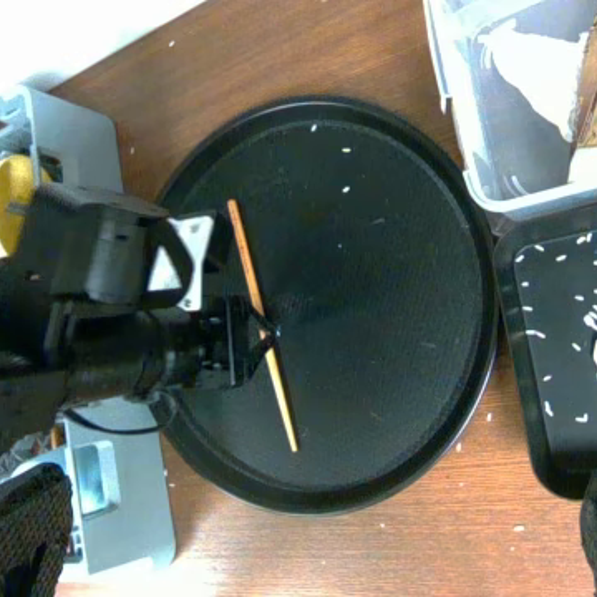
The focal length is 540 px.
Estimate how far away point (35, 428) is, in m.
0.27
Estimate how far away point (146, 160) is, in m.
0.58
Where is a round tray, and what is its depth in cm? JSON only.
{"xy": [364, 223], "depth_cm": 45.9}
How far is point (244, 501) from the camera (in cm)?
47.6
